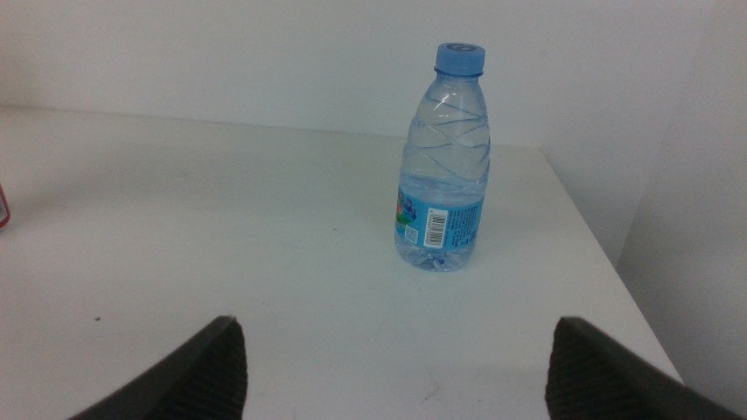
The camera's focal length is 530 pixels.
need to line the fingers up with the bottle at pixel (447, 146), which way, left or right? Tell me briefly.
Right, as far as I can tell.
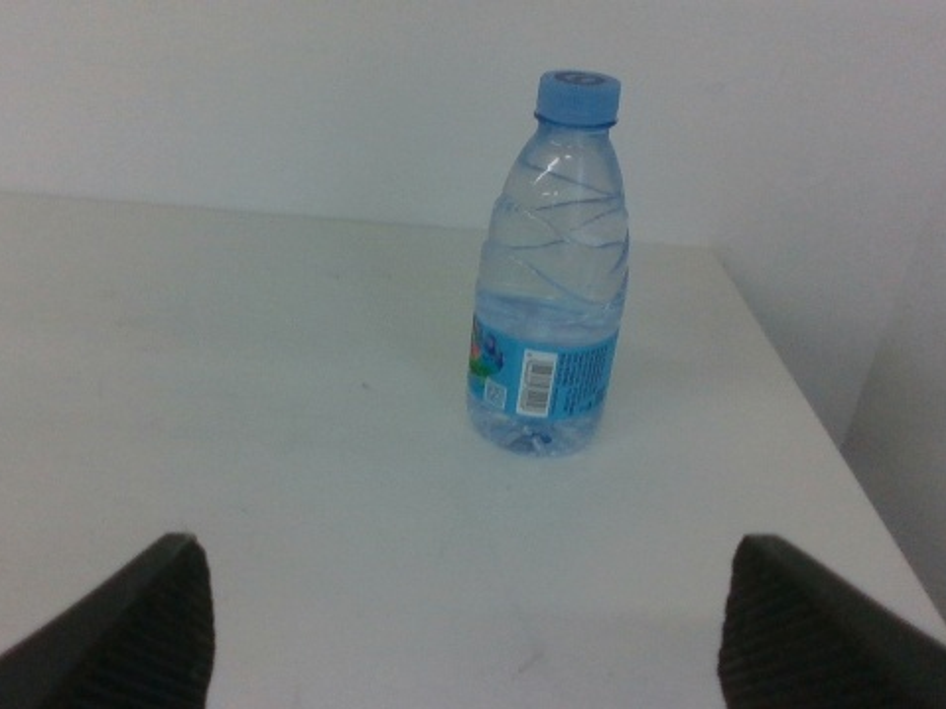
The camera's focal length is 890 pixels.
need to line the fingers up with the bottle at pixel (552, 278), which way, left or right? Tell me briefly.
Right, as far as I can tell.
